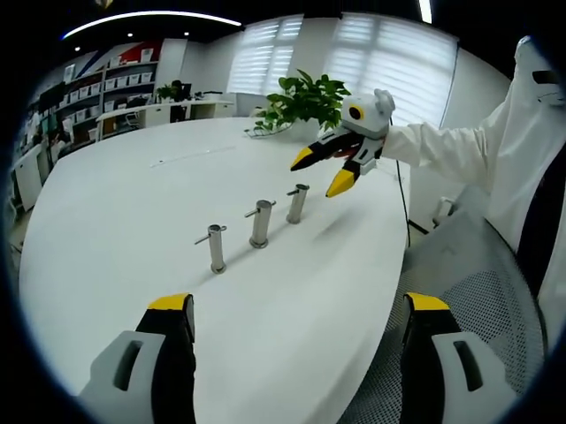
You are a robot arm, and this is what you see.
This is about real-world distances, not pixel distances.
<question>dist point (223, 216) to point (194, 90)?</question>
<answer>576 cm</answer>
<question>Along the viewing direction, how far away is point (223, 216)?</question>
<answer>29 cm</answer>
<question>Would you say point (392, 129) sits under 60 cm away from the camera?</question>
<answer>yep</answer>
